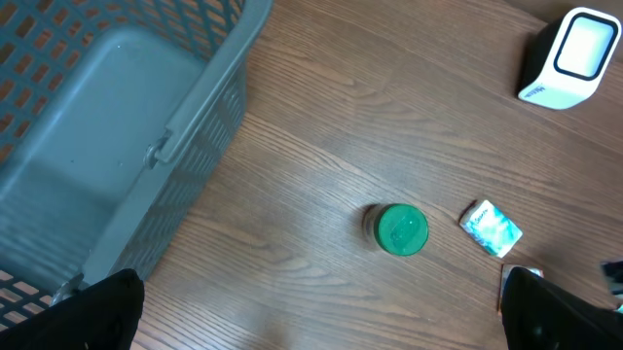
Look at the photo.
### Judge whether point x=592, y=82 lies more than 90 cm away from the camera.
no

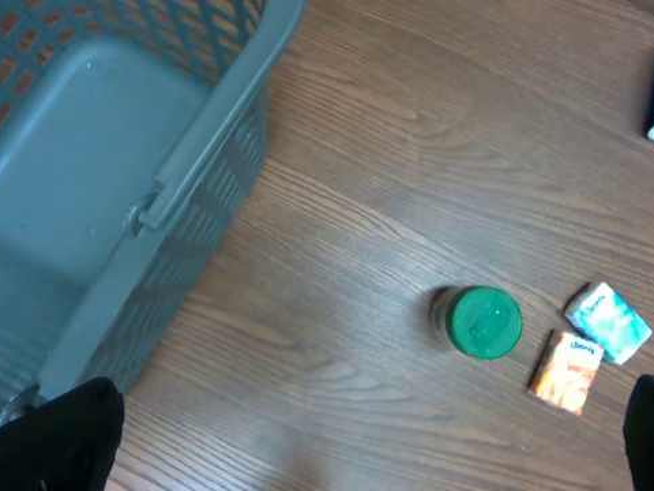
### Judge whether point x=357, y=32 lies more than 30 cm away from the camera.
yes

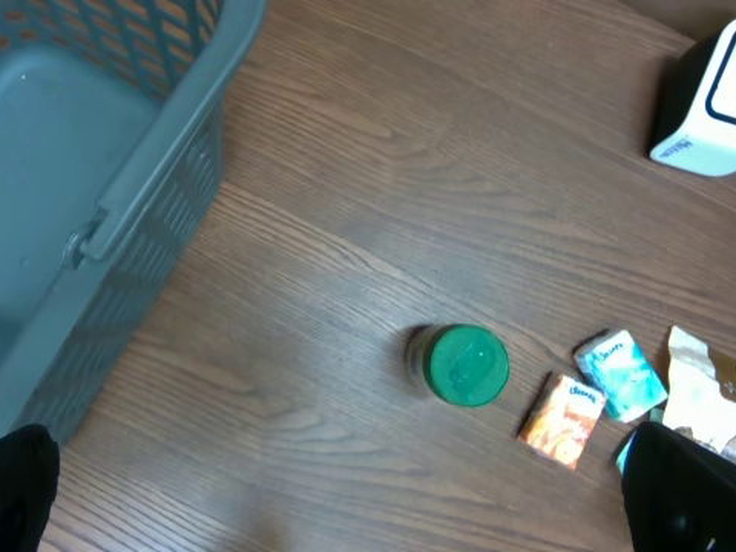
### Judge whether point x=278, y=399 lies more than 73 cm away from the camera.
no

